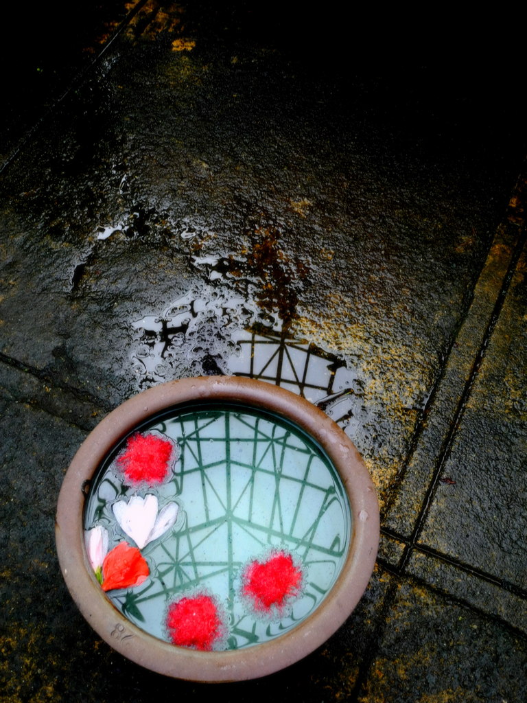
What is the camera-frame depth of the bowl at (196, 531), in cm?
96.7
